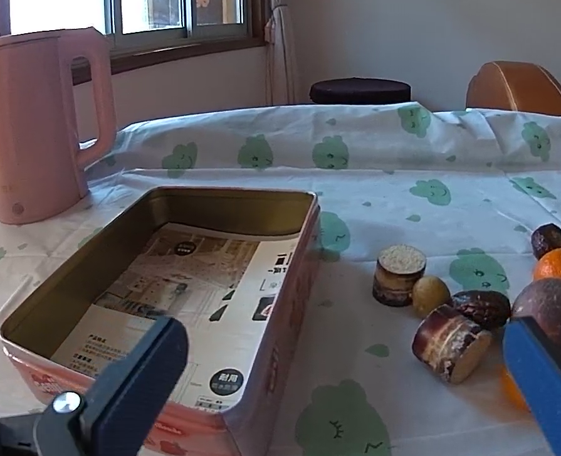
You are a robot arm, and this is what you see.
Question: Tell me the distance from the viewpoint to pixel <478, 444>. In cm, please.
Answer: 14.1

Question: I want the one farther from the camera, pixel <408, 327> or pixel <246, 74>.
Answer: pixel <246, 74>

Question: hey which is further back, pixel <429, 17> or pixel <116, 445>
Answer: pixel <429, 17>

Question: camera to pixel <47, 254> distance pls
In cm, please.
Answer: 32.1

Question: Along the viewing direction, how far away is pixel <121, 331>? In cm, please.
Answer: 23.3

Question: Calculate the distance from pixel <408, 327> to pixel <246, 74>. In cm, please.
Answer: 219.8

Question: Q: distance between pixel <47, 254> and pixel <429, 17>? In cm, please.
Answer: 252.6

